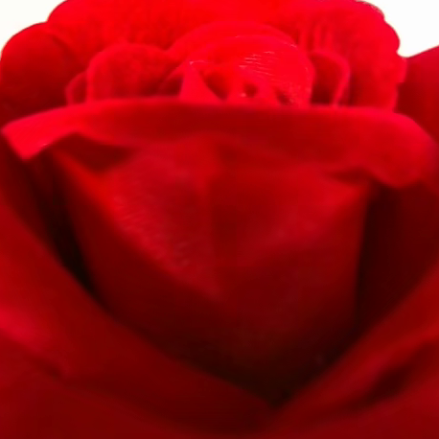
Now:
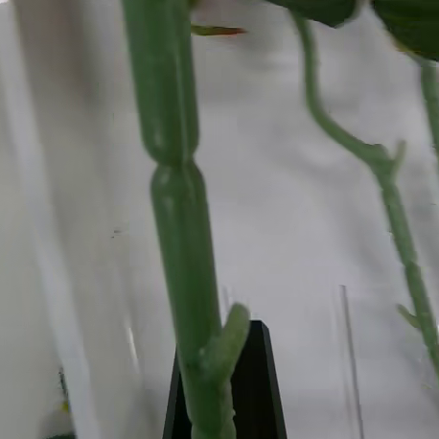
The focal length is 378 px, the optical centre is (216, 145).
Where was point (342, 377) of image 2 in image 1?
out of view
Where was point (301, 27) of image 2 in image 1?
out of view
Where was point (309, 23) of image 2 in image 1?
out of view
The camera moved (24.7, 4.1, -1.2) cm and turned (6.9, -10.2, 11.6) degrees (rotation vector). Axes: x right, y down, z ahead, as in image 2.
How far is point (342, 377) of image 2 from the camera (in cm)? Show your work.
Match in image 1: out of view, so can't triangulate
Depth ≈ 16.3 cm
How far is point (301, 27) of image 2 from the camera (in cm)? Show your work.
Match in image 1: out of view, so can't triangulate
Depth ≈ 14.9 cm
